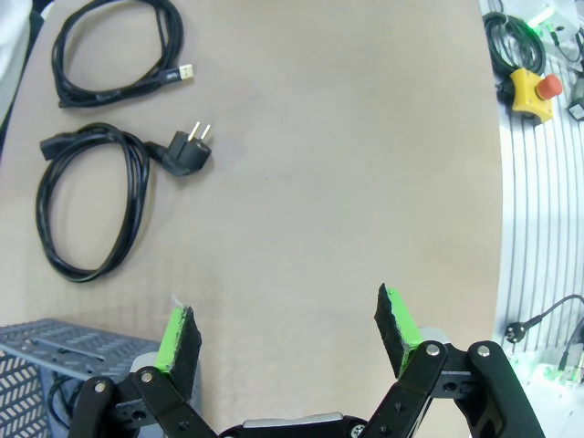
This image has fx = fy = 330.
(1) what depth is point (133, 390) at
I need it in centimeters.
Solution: 8.9
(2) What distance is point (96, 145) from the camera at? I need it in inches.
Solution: 12.0
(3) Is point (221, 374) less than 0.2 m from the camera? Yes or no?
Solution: no
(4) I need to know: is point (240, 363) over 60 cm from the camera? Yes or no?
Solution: no
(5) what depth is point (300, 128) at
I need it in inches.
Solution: 12.3
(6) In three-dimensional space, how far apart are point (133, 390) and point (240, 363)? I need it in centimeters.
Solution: 21.5
